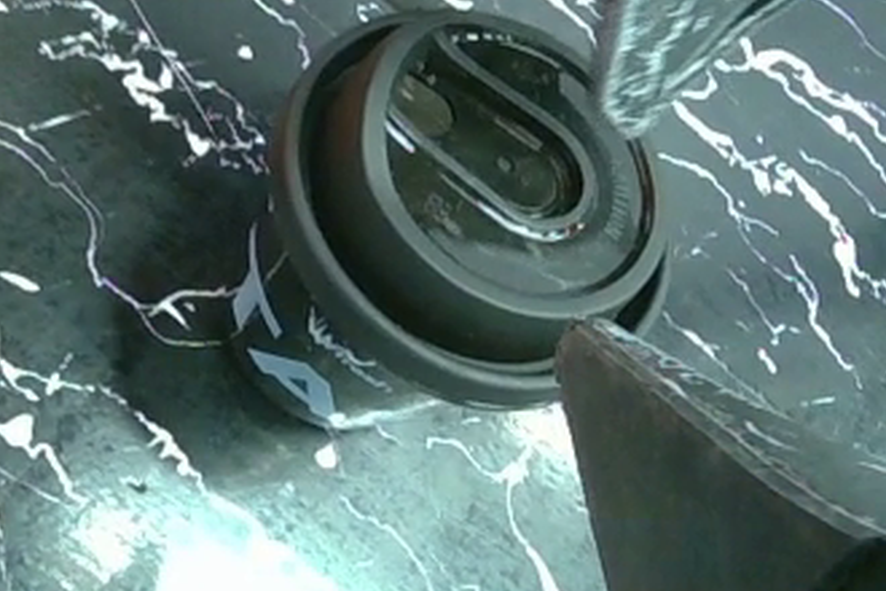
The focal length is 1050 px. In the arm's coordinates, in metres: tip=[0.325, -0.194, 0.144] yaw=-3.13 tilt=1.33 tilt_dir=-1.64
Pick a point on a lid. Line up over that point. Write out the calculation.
Lid: pixel (484, 202)
Going straight down, the gripper lands at: (121, 501)
Offset right in the picture ~ 0.046 m
Offset up in the picture ~ 0.040 m
Picture right, in the arm's axes = (cos(yaw), sin(yaw)) = (cos(-3.13), sin(-3.13)) = (-1.000, -0.012)
Picture up, in the arm's axes = (-sin(yaw), cos(yaw)) = (0.012, -1.000)
Move = offset right * picture right + offset up * picture up = 0.046 * (-1.000, -0.012) + 0.040 * (0.012, -1.000) = (-0.046, -0.041) m
New position = tip + move = (0.325, -0.194) + (-0.046, -0.041) = (0.279, -0.235) m
Length of the move = sqrt((-0.046)**2 + (-0.041)**2) = 0.062 m
Lined up to begin with (within 0.02 m)? 0.062 >= 0.02, so no
